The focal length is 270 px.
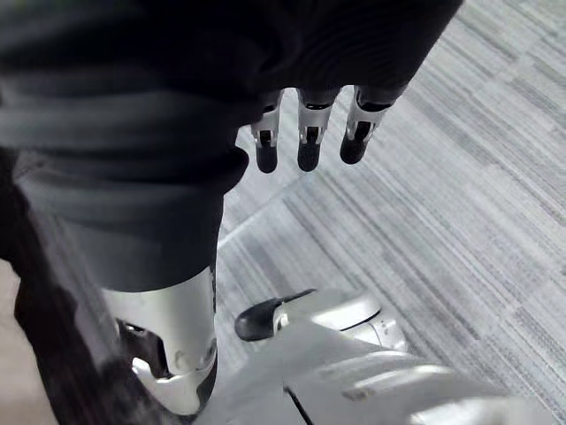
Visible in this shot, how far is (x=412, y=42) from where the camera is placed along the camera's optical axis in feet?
0.311

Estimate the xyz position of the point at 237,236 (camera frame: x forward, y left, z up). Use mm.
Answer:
(629, 91, -33)

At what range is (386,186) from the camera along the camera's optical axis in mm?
638

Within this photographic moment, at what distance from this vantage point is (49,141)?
0.053 meters

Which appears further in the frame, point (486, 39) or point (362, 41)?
point (486, 39)

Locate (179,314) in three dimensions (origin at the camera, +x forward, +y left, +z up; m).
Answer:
(0.120, 0.043, -0.041)

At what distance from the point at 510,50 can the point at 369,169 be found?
548 mm

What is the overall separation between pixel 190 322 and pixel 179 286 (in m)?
0.045

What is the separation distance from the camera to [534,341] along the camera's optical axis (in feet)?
1.746

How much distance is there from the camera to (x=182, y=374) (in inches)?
5.75

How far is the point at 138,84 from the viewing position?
0.151 feet

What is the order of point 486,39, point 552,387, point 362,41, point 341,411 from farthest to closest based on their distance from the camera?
point 486,39, point 552,387, point 341,411, point 362,41

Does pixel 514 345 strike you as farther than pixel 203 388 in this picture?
Yes

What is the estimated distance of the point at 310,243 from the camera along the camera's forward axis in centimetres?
61.5

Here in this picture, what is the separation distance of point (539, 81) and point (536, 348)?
66.7 centimetres

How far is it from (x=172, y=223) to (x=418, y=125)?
2.501 ft

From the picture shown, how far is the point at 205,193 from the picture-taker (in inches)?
2.56

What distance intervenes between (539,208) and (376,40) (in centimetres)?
76.1

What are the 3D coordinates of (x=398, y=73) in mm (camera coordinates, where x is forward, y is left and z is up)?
(109, -50, 60)

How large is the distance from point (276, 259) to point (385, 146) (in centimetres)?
38.8

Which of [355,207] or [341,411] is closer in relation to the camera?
[341,411]

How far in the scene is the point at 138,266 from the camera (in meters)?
0.078

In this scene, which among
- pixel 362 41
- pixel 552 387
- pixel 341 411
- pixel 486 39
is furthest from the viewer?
pixel 486 39
